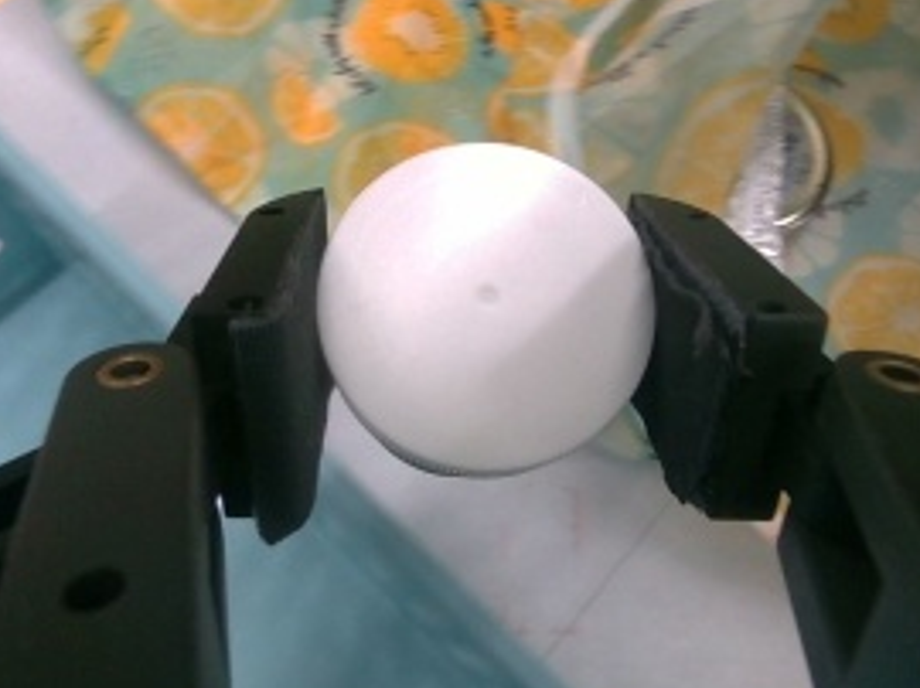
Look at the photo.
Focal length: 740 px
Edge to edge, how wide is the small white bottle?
37mm
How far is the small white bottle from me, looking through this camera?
76mm
